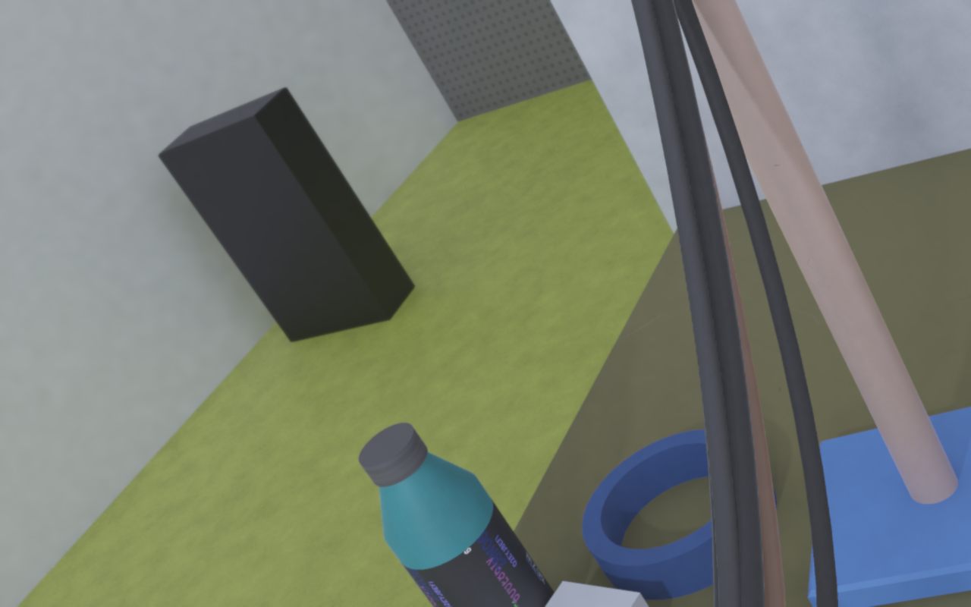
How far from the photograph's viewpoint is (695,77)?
0.860 meters

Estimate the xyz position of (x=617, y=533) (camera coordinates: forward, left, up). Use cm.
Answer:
(65.4, -7.0, -12.2)

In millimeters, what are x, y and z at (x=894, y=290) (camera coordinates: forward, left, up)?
(718, -238, 7)

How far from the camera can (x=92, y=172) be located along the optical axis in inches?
121.51

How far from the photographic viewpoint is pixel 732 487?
331mm

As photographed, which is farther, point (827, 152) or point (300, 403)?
point (300, 403)

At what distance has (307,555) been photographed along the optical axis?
231.7cm

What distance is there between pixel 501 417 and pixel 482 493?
1.788 metres

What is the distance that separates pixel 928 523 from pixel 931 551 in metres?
0.018

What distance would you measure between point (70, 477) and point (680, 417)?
2488 mm

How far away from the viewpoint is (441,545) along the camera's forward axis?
570mm

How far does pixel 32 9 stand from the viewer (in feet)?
9.919

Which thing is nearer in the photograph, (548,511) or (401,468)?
(401,468)

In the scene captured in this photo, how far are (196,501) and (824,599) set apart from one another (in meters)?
2.521

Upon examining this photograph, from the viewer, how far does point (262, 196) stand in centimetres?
296.0

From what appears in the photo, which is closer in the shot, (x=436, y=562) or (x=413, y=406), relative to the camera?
(x=436, y=562)

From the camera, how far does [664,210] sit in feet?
3.089
